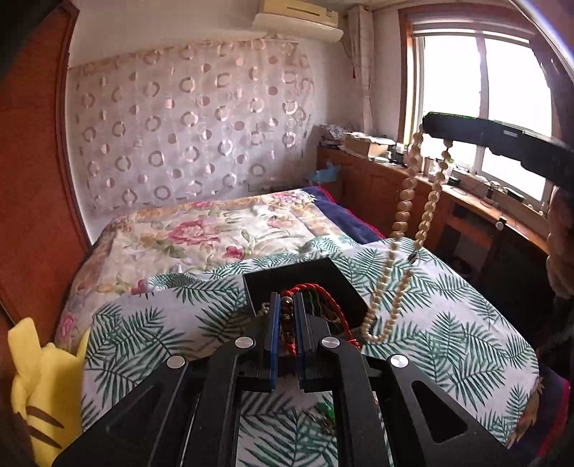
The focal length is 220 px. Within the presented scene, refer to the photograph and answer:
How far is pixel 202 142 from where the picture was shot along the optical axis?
5.564 feet

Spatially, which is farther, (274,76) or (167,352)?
(274,76)

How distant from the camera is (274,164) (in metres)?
2.06

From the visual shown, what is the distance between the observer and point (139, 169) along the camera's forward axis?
5.066ft

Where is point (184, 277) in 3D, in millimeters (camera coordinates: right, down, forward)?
(-333, 107, 662)

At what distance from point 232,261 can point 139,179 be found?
4.856 ft

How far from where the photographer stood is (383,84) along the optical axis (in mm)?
1559

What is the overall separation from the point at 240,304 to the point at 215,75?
1.97 meters

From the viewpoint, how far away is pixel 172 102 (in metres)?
1.39

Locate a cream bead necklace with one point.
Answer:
[404, 212]

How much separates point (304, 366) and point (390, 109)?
224.4cm

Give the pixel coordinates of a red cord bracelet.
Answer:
[325, 302]

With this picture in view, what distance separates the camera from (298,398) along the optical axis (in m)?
0.20

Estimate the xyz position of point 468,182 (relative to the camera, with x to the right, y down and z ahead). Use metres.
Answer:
(1.309, -0.448, 1.140)

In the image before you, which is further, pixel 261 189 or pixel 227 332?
pixel 261 189

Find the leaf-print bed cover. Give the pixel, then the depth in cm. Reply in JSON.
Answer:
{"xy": [466, 323], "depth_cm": 26.0}

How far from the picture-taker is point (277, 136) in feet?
6.33

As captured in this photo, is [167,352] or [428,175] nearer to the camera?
[167,352]

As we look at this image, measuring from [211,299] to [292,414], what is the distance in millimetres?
204

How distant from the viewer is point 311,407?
186 mm

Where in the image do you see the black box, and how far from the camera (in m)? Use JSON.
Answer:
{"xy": [337, 278], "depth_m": 0.299}
